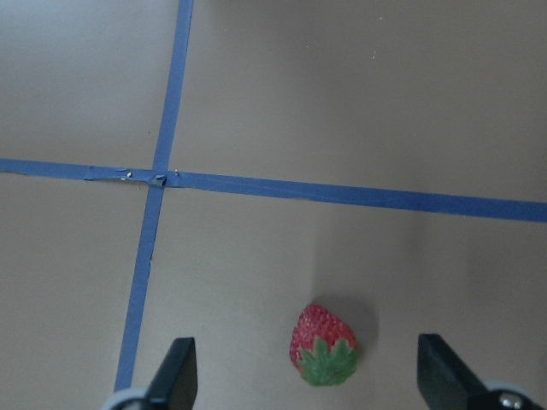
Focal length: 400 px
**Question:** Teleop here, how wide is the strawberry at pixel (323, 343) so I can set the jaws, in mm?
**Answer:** Approx. 34 mm

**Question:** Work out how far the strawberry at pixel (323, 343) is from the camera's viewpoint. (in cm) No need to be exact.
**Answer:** Approx. 18 cm

